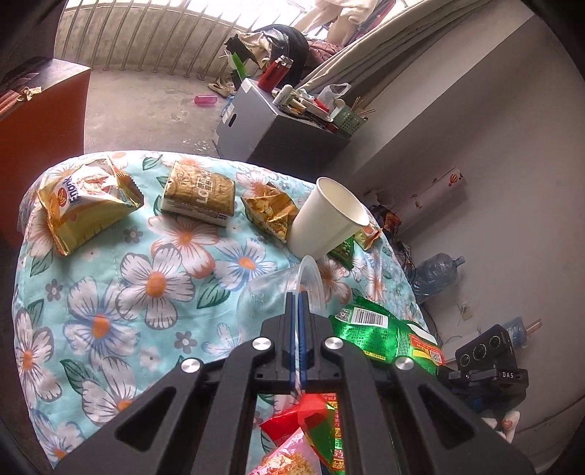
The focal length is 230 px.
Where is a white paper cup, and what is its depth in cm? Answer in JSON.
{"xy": [329, 219], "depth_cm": 22.6}
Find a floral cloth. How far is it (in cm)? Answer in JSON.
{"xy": [109, 292], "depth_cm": 12.7}
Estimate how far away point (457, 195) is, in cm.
133.8
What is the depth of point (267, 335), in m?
0.087
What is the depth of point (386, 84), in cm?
101.9
